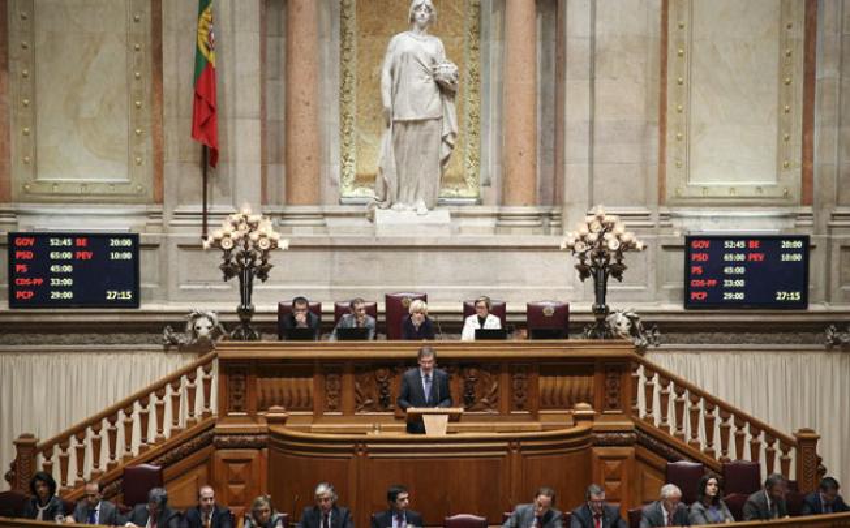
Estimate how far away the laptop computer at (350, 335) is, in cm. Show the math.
Edges: (335, 334), (369, 334)
Real span ≈ 31.4 cm
Span in the image = 369 - 335 = 34 px
Focal length ≈ 1410 px
Distance = focal length × real span / span in the image = 1410 × 31.4 / 34 = 1302.2 cm
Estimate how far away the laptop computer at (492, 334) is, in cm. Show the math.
Edges: (474, 334), (507, 334)
Real span ≈ 30.0 cm
Span in the image = 507 - 474 = 33 px
Distance = focal length × real span / span in the image = 1410 × 30.0 / 33 = 1281.8 cm
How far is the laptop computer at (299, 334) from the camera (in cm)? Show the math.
Edges: (282, 334), (317, 334)
Real span ≈ 31.9 cm
Span in the image = 317 - 282 = 35 px
Distance = focal length × real span / span in the image = 1410 × 31.9 / 35 = 1285.1 cm
